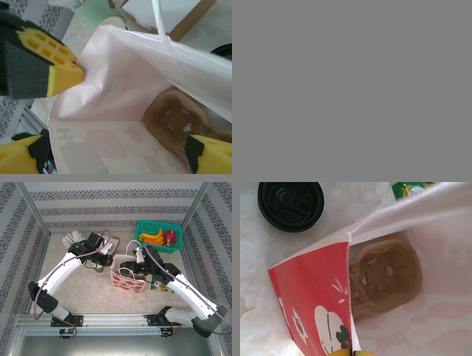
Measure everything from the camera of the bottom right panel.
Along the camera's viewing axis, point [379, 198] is 41.9 cm out.
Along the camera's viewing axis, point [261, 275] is 31.6 cm out.
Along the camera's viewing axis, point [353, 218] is 39.1 cm out.
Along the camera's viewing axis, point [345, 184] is 39.4 cm out.
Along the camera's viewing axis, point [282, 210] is 32.0 cm out.
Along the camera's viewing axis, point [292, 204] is 32.7 cm out.
